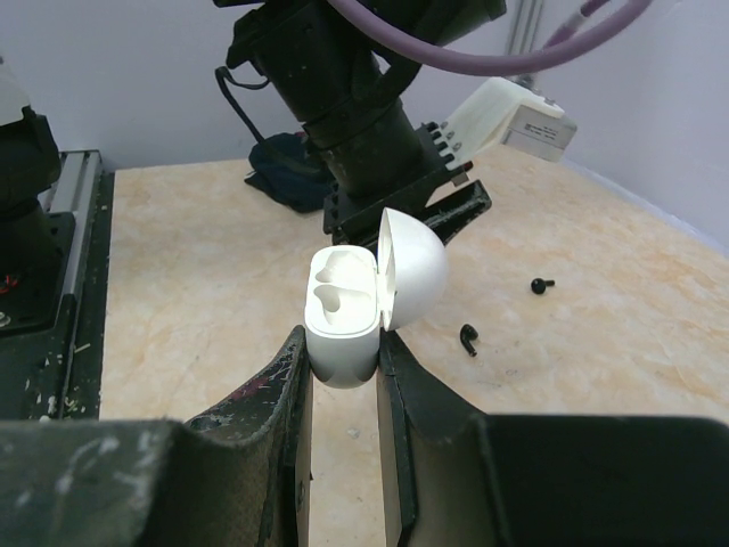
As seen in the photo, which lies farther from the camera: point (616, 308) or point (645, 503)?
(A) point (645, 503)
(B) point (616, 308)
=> (B) point (616, 308)
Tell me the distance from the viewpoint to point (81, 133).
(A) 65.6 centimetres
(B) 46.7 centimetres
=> (A) 65.6 centimetres
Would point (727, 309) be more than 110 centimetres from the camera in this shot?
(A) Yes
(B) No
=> (B) No
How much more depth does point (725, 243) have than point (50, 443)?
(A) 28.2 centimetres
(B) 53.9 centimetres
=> (B) 53.9 centimetres
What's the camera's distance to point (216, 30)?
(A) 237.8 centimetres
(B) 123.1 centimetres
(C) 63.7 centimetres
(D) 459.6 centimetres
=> (C) 63.7 centimetres
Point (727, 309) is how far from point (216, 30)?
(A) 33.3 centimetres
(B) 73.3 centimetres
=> (B) 73.3 centimetres
